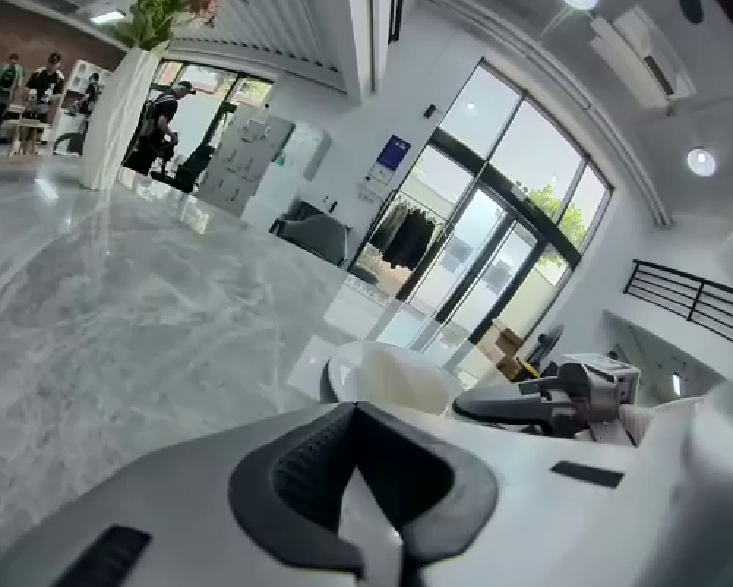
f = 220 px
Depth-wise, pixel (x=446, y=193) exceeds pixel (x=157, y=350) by 3.04 meters.
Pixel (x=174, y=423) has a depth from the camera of 0.09 meters.
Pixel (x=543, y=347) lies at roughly 3.29 meters from the camera.
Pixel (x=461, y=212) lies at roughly 3.24 meters from the camera.
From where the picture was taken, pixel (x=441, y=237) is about 3.35 meters away.
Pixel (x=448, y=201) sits 3.18 meters from the camera.
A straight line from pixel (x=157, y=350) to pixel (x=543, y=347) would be 4.63 meters long.
